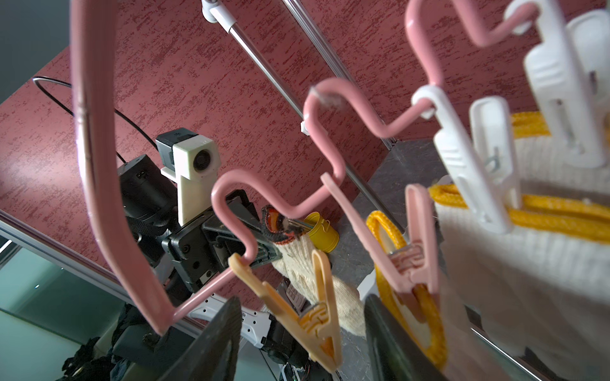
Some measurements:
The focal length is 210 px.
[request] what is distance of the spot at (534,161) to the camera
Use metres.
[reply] Looks like 0.111 m.
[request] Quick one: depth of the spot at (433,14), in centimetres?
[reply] Looks like 50.3 cm.
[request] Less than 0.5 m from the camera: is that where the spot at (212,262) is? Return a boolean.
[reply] True
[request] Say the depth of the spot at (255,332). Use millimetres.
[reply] 478 mm or so.
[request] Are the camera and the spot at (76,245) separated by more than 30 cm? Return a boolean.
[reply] True
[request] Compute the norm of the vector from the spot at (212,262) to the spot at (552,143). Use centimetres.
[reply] About 26.2 cm apart.
